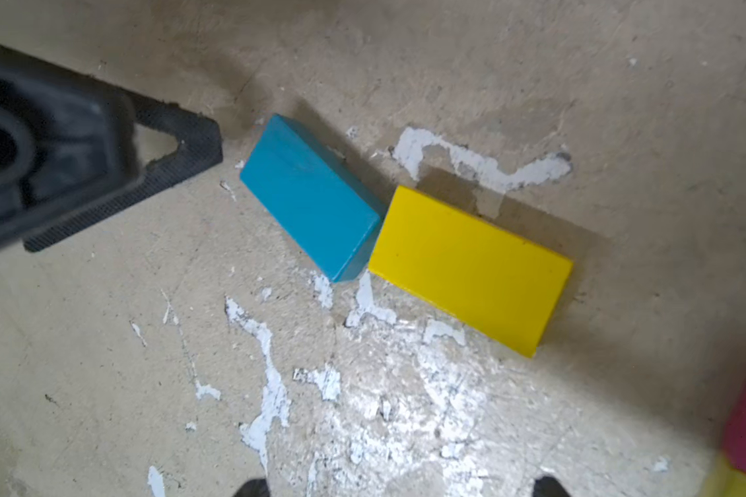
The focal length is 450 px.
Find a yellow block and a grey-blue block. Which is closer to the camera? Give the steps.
Yellow block: pixel (475, 270), depth ≈ 13.9 cm
Grey-blue block: pixel (295, 176), depth ≈ 16.7 cm
Compare the depths: 13.9 < 16.7
Answer: yellow block
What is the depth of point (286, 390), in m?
0.189
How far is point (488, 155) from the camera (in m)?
0.152
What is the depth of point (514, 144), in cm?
14.8
